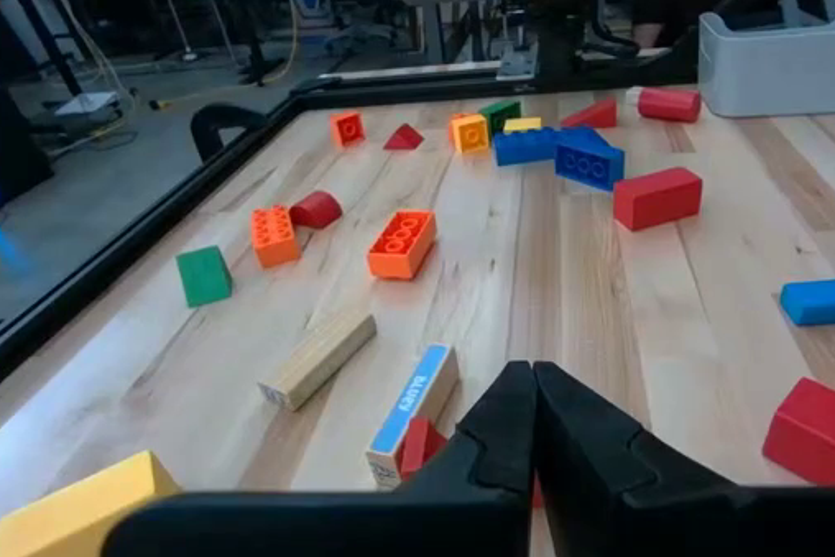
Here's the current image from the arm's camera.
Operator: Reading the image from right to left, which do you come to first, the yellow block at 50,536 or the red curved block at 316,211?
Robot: the red curved block
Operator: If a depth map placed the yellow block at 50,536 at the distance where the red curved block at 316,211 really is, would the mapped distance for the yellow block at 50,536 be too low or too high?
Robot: too high
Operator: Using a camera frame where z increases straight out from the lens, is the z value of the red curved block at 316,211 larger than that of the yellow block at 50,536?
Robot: yes
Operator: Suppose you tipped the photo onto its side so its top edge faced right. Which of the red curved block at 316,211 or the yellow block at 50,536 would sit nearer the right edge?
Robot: the red curved block
